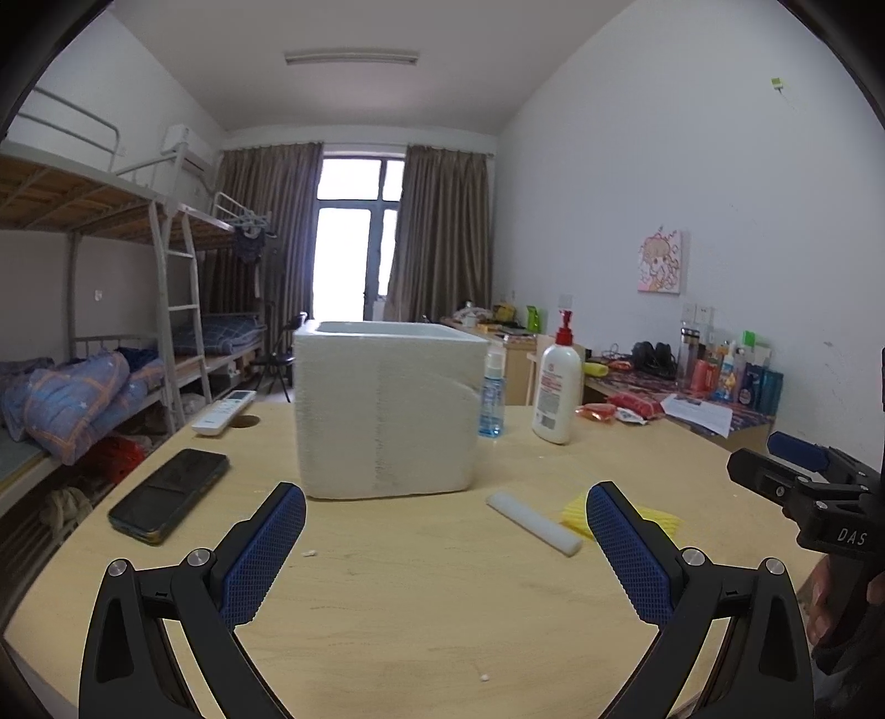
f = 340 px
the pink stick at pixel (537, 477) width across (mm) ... pink stick not visible
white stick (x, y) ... (534, 523)
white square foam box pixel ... (388, 410)
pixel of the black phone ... (169, 495)
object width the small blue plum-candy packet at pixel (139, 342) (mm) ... not in frame
